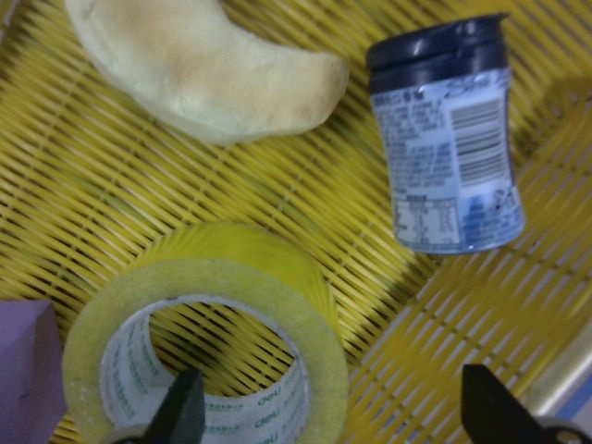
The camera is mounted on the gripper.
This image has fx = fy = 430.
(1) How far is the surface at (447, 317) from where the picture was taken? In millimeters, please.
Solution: 196 mm
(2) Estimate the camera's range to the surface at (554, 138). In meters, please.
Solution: 0.187 m
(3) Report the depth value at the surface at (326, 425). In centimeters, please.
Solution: 17.1 cm
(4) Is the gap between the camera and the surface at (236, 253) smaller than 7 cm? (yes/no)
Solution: no
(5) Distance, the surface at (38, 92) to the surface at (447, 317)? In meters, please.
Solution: 0.206 m
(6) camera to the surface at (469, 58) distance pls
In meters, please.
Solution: 0.135 m
